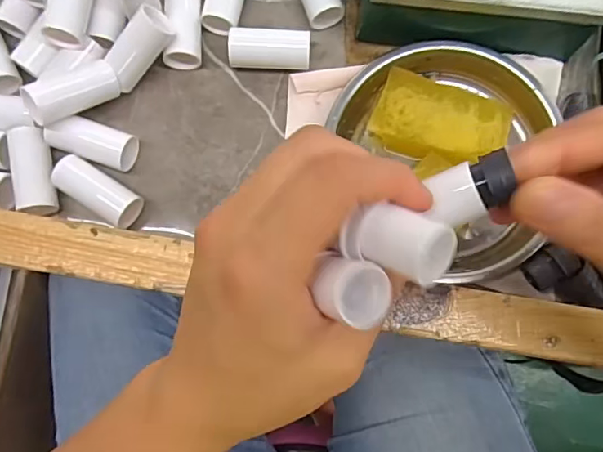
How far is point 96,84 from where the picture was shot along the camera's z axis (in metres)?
0.276

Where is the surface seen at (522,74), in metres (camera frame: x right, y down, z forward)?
(0.123, -0.083, 0.281)

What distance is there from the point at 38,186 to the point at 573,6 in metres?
0.294

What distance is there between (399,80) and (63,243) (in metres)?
0.202

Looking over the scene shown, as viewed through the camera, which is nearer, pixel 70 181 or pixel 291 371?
pixel 291 371

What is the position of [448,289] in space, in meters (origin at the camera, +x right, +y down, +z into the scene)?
(0.077, 0.033, 0.260)

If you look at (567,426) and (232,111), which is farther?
(567,426)

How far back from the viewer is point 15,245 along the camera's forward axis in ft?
0.864

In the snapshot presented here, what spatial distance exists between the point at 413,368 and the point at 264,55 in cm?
24.6

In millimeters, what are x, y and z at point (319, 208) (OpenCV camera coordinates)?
(6, -5, 155)

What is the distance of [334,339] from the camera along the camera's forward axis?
0.563 ft

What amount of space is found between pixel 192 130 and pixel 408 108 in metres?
0.125

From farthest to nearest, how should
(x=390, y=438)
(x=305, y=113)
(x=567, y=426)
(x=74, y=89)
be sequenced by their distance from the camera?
(x=567, y=426) → (x=390, y=438) → (x=305, y=113) → (x=74, y=89)

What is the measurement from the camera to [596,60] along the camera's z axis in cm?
28.3

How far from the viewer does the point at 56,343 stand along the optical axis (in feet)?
1.502

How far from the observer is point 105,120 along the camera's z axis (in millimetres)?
300

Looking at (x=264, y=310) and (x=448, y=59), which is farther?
(x=448, y=59)

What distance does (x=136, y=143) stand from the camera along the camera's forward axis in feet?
0.950

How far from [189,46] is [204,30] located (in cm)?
2.4

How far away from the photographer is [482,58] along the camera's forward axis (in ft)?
0.942

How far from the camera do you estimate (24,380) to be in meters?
0.505

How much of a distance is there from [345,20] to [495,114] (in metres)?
0.103

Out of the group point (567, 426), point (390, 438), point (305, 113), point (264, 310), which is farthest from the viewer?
point (567, 426)
